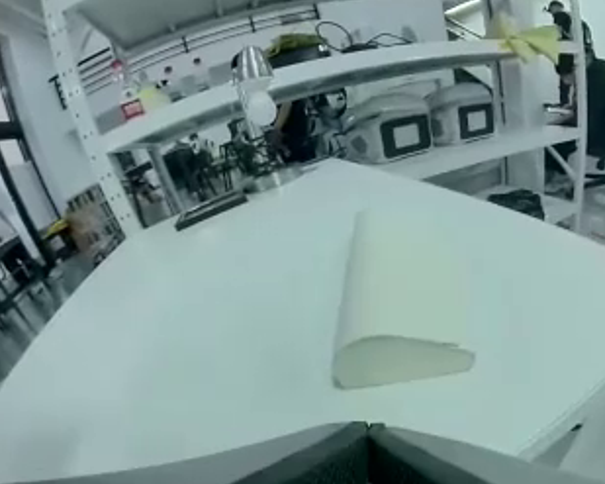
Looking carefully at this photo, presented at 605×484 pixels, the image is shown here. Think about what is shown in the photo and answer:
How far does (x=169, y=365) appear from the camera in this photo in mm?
202

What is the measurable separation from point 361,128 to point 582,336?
3.607ft

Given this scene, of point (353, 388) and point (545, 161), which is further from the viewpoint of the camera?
point (545, 161)

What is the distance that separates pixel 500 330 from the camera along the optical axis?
119mm

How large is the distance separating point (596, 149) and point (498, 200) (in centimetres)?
89.2

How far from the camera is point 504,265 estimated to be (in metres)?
0.16

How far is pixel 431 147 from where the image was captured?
1.12 metres

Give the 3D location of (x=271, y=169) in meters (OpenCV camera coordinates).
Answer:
(-0.072, -0.161, 0.670)

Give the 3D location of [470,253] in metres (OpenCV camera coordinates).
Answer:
(0.120, 0.007, 0.189)

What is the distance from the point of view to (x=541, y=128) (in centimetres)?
117.5

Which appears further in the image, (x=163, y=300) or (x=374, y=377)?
(x=163, y=300)

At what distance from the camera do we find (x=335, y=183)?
519 mm

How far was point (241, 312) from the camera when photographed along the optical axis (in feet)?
0.76

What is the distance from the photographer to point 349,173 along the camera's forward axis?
56.8 cm

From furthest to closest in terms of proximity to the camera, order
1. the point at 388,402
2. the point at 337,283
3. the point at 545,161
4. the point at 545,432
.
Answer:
the point at 545,161 → the point at 337,283 → the point at 388,402 → the point at 545,432

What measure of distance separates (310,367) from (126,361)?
17.5 centimetres

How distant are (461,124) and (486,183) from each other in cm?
84.6

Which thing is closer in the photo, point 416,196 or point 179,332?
point 179,332

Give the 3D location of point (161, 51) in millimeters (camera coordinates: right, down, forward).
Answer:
(-2771, -3561, 5147)

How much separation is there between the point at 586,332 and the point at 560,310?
0.02 m

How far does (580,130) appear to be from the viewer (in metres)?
1.02

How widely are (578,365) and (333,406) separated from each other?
0.362ft

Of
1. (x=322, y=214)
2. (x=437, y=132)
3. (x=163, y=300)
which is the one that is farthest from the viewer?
(x=437, y=132)
